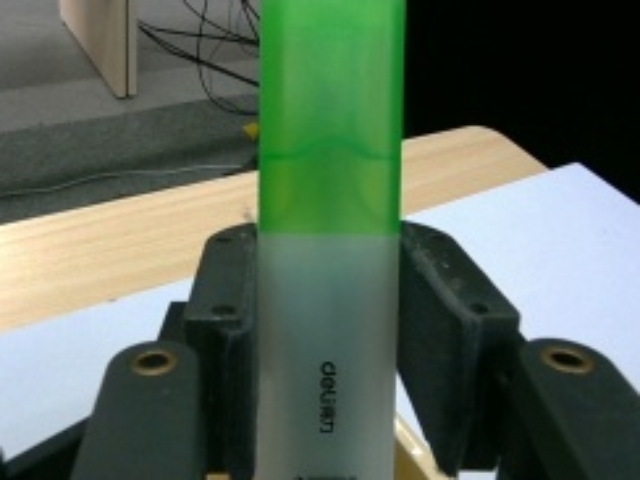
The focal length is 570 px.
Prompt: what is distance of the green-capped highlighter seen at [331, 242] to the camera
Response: 3.3 inches

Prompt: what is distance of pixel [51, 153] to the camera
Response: 55.4 inches

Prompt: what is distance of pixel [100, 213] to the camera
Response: 14.3 inches

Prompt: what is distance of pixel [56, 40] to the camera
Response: 72.0 inches

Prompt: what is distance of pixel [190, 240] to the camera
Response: 14.4 inches

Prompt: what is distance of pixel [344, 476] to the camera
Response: 3.6 inches

